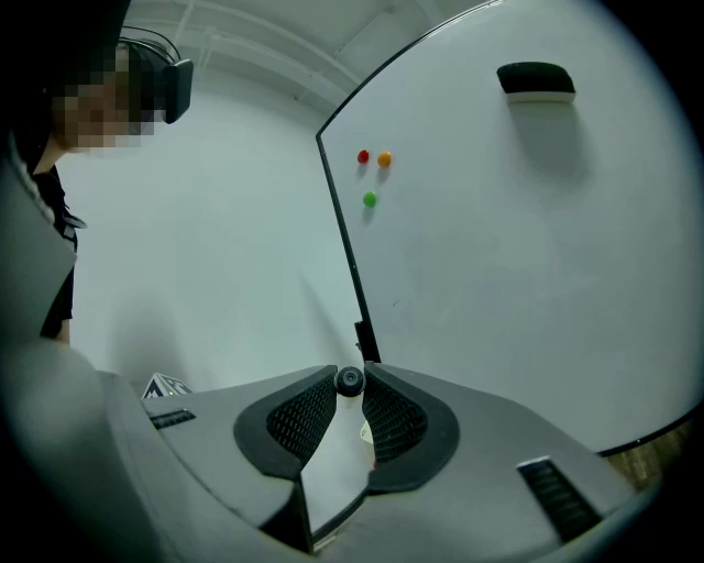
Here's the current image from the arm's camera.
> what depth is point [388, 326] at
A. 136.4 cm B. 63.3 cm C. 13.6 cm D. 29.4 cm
D. 29.4 cm
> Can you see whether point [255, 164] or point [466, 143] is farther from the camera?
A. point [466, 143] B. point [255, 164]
B. point [255, 164]
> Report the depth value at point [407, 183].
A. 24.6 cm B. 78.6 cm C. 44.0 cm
A. 24.6 cm
